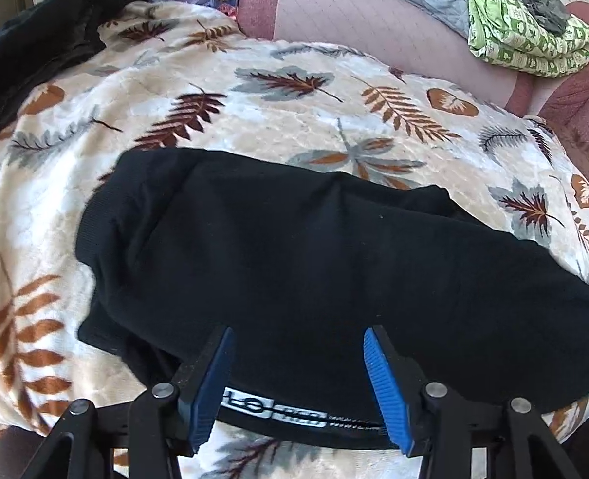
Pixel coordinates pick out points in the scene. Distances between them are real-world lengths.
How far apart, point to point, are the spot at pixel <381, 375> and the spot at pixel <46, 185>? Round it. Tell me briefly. Around 0.29 metres.
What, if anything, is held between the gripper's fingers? Nothing appears to be held; the two fingers are apart.
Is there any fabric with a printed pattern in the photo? Yes, there is patterned fabric in the photo.
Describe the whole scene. A black piece of fabric, possibly a garment, lies partly folded on a cream cloth printed with brown and grey leaves. Two blue-and-black gripper fingers reach in from the bottom edge. More fabric is bunched at the top, including a green-and-white patterned piece at the upper right.
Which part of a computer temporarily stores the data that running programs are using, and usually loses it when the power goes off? RAM (random-access memory)
